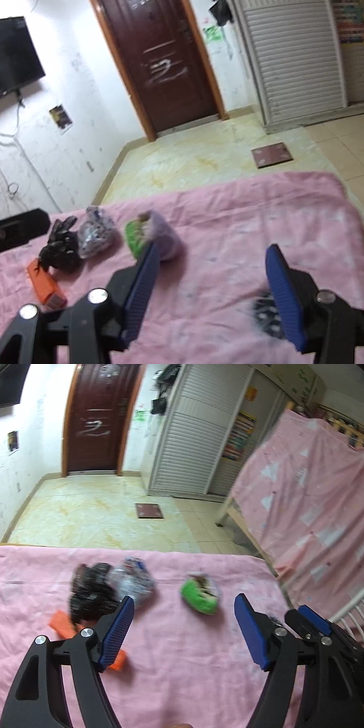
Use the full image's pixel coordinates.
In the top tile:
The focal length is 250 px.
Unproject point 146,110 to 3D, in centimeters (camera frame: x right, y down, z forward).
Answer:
(-40.2, -78.1, 262.0)

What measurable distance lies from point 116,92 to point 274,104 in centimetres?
163.3

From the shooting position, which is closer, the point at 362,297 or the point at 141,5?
the point at 362,297

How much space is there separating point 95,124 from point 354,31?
2.50 meters

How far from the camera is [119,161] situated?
2.55m

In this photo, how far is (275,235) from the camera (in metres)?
0.20

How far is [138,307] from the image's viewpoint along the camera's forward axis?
81mm

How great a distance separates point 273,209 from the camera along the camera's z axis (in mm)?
229

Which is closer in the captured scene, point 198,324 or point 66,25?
point 198,324

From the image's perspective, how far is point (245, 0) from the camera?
1.37 meters

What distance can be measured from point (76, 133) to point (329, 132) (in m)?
2.08

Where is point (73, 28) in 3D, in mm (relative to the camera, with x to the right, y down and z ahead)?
(-1187, -1605, 2049)

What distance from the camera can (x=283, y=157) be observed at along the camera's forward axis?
1.61 metres

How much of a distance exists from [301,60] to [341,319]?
1995 mm

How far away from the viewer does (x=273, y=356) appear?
0.405ft

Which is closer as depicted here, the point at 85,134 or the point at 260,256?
the point at 260,256

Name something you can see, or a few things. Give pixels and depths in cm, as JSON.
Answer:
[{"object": "small dark speckled scrap", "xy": [265, 313], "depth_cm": 15.3}]

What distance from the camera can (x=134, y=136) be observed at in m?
2.77
